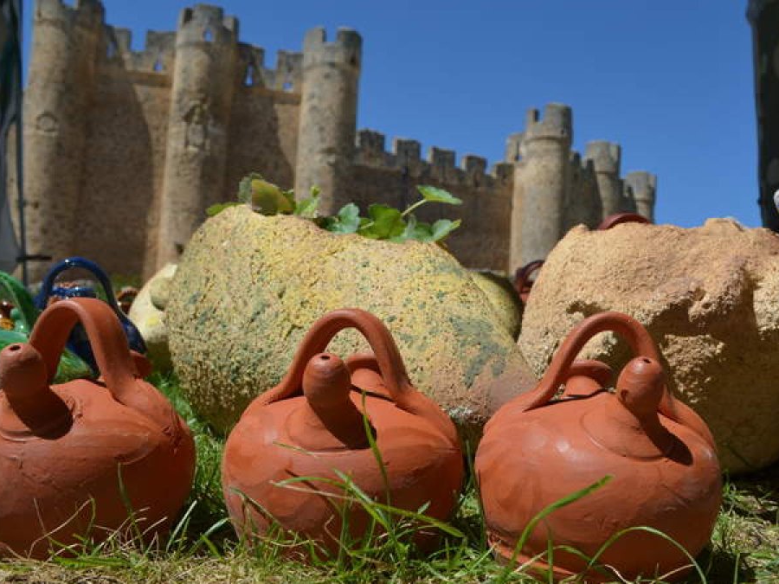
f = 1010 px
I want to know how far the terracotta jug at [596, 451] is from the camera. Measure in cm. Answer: roughly 72.0 centimeters
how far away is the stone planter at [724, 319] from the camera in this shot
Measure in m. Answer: roughly 0.934 meters
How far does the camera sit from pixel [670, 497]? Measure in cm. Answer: roughly 71.1 centimeters
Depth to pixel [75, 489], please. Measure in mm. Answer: roughly 743 millimeters
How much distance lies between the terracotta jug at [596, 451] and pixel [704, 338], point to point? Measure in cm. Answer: roughly 27.6 centimeters
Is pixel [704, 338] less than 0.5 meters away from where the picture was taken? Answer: no
